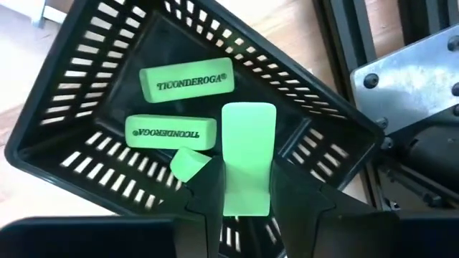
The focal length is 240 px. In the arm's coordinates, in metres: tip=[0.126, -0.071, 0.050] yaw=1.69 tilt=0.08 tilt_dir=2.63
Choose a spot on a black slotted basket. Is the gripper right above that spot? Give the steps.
Black slotted basket: at (123, 36)
Going straight down, the gripper lands at: (250, 167)
Gap right in the image ≈ -0.066 m
Gap up in the image ≈ 0.061 m
Image right, in the arm's axes = (cos(yaw), sin(yaw)) = (cos(1.69), sin(1.69)) = (-0.119, 0.993)
Image up, in the arm's axes = (-sin(yaw), cos(yaw)) = (-0.993, -0.119)
Move = gap right × image right + gap up × image up = -0.066 × (-0.119, 0.993) + 0.061 × (-0.993, -0.119) = (-0.053, -0.073) m
New position = tip + move = (0.126, -0.071) + (-0.053, -0.073) = (0.073, -0.144) m
Distance to move = √((-0.053)² + (-0.073)²) = 0.090 m
Lined up (within 0.02 m)? 0.090 ≥ 0.02, so no
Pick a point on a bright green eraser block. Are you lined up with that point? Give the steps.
Bright green eraser block: at (247, 117)
Going straight down, the gripper lands at: (250, 167)
Gap right in the image ≈ -0.003 m
Gap up in the image ≈ 0.027 m
Image right, in the arm's axes = (cos(yaw), sin(yaw)) = (cos(1.69), sin(1.69)) = (-0.119, 0.993)
Image up, in the arm's axes = (-sin(yaw), cos(yaw)) = (-0.993, -0.119)
Move = gap right × image right + gap up × image up = -0.003 × (-0.119, 0.993) + 0.027 × (-0.993, -0.119) = (-0.026, -0.006) m
New position = tip + move = (0.126, -0.071) + (-0.026, -0.006) = (0.100, -0.077) m
Distance to move = √((-0.026)² + (-0.006)²) = 0.027 m
Lined up (within 0.02 m)? 0.027 ≥ 0.02, so no
